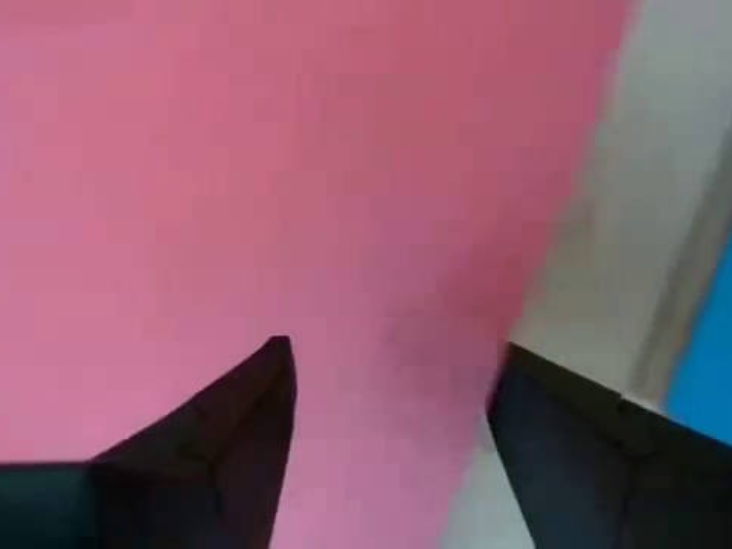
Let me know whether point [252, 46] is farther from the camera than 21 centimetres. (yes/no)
no
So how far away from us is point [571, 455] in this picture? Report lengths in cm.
7.3 centimetres
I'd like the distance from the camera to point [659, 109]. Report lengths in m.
0.122 metres
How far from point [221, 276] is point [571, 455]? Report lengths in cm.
11.4 centimetres
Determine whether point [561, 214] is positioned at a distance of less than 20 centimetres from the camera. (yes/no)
yes
